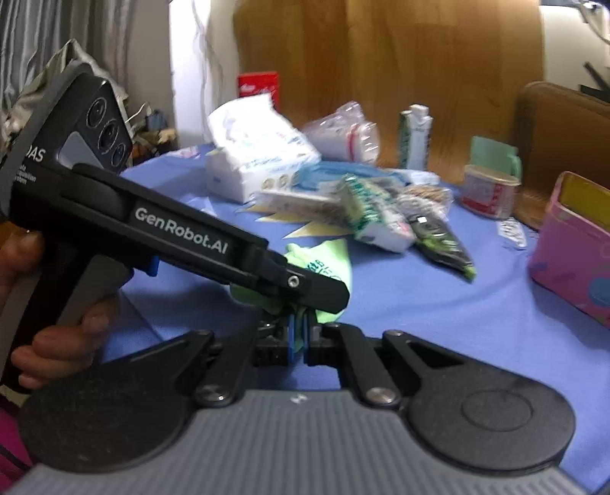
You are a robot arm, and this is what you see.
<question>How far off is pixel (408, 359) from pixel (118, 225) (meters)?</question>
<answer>0.098 m</answer>
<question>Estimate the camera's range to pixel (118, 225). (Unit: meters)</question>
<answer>0.081 m</answer>
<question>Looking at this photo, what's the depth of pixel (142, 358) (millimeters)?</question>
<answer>64 mm</answer>
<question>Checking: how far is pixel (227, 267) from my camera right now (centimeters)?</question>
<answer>10.3 cm</answer>
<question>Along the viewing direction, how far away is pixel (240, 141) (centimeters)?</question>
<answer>34.6 cm</answer>
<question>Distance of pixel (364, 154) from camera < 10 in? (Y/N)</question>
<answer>N</answer>
